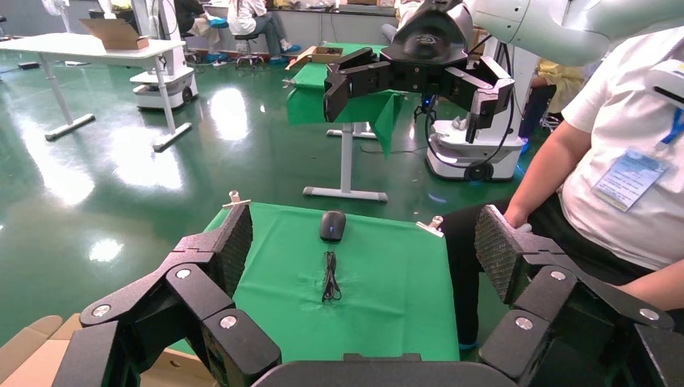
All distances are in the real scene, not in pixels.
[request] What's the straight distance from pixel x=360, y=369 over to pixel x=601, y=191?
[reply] 73.2 cm.
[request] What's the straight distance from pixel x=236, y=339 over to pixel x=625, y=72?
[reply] 74.9 cm.
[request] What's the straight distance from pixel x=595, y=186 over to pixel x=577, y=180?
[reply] 5.6 cm.
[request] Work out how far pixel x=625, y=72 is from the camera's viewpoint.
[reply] 58.4 cm.
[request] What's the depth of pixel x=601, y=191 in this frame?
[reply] 63.3 cm.
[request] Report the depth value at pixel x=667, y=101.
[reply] 53.2 cm.
